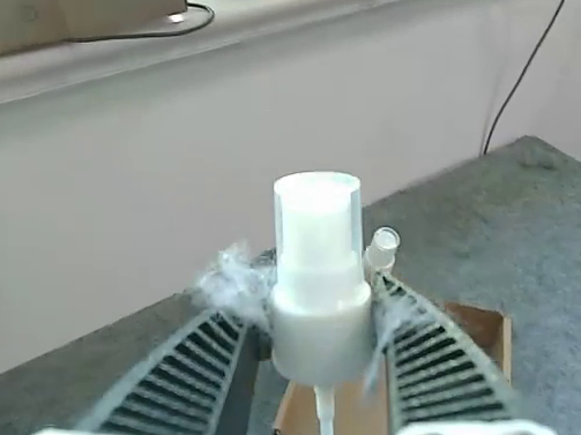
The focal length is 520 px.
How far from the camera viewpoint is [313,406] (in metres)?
0.420

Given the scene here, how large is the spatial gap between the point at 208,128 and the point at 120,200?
3.92 inches

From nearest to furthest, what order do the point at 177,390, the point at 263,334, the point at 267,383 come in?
the point at 177,390
the point at 263,334
the point at 267,383

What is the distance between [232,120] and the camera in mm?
478

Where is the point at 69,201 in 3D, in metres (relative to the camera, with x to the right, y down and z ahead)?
(-0.182, -0.013, 0.434)

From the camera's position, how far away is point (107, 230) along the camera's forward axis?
46.6 cm

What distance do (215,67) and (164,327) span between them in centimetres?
24.8

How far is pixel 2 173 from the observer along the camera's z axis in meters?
0.395

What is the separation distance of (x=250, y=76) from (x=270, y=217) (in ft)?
0.523

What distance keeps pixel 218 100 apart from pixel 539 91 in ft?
1.576

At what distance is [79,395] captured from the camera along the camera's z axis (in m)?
0.451

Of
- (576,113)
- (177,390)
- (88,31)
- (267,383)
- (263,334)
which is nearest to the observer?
(177,390)

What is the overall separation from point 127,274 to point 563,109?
648mm

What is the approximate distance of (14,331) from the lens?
466 mm

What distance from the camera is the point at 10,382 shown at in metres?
0.468

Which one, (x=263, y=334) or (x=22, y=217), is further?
(x=22, y=217)

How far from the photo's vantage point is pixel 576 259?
0.529 m

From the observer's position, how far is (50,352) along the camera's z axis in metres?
0.493

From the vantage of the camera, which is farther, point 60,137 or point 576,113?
point 576,113

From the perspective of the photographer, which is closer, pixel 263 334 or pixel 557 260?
pixel 263 334

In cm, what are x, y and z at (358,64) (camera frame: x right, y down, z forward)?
(6.9, -15.5, 52.2)

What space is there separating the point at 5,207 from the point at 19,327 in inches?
4.76

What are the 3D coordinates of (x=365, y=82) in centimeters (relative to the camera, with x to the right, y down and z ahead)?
(7.8, -14.1, 53.9)
